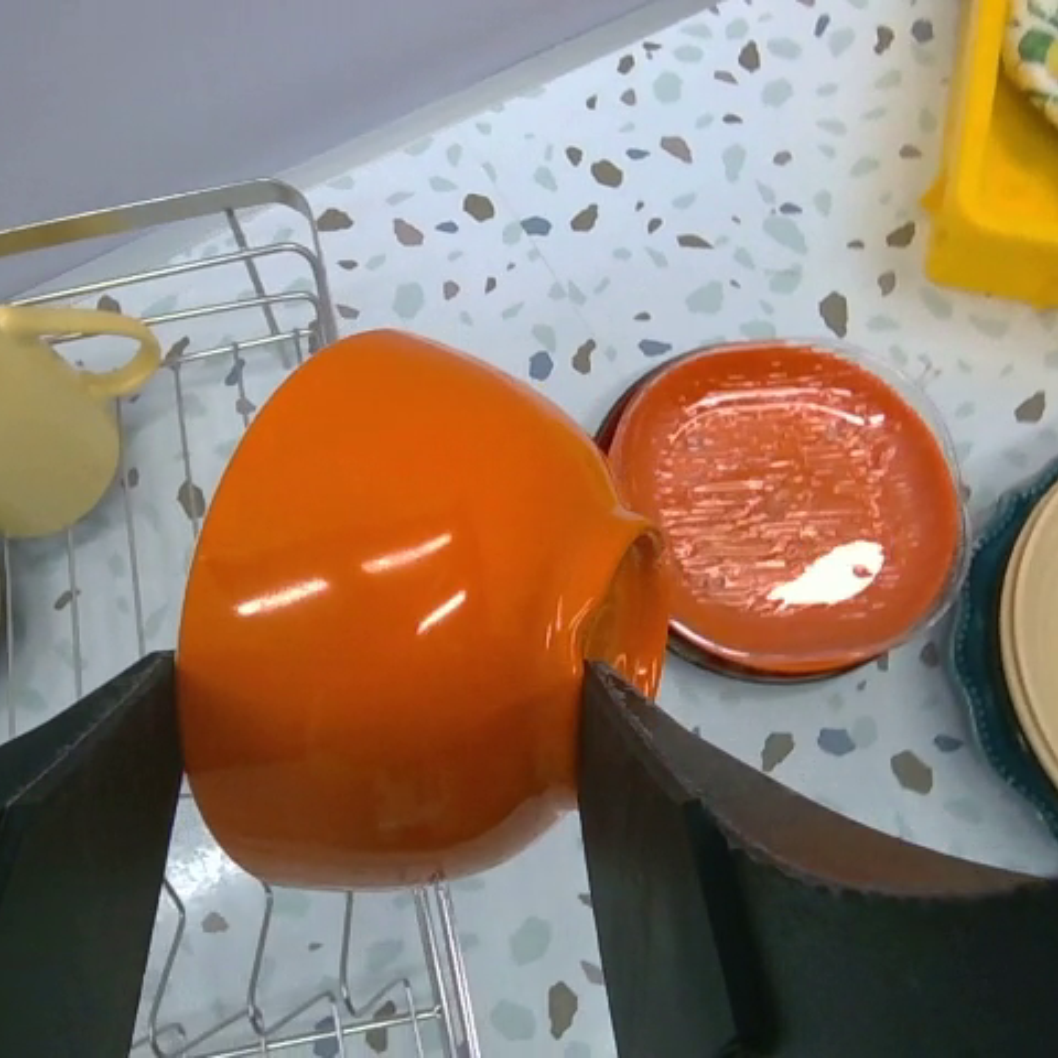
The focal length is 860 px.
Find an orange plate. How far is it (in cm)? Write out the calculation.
Pixel: (779, 508)
Edges: (735, 345), (855, 667)
Size in the image = √((855 − 735)² + (667 − 345)²) = 344 px
Physical size ≈ 15.1 cm
Distance from the camera = focal length × physical size / size in the image = 860 × 15.1 / 344 = 37.8 cm
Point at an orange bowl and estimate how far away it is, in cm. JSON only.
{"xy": [393, 618], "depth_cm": 12.5}
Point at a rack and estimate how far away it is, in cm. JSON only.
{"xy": [40, 232], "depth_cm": 33.6}
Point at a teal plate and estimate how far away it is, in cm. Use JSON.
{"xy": [975, 662], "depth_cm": 34.6}
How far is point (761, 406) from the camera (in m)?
0.389
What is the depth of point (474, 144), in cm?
46.6
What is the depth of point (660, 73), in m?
0.472
